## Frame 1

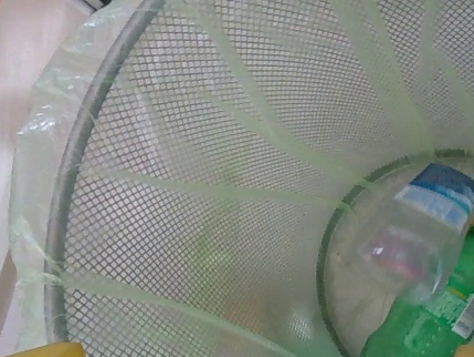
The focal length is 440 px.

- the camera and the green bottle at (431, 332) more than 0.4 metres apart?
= no
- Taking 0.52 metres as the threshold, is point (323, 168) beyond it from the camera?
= no
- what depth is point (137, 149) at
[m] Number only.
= 0.21
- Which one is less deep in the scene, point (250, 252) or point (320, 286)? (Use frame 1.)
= point (250, 252)
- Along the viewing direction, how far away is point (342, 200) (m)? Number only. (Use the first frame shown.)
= 0.39
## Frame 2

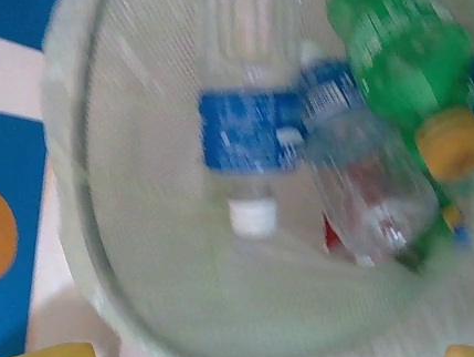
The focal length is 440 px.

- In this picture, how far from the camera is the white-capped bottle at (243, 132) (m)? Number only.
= 0.24
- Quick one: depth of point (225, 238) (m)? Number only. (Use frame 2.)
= 0.28
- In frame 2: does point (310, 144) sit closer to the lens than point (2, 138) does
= yes
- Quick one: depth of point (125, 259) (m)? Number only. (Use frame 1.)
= 0.21
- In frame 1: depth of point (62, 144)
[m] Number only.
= 0.19
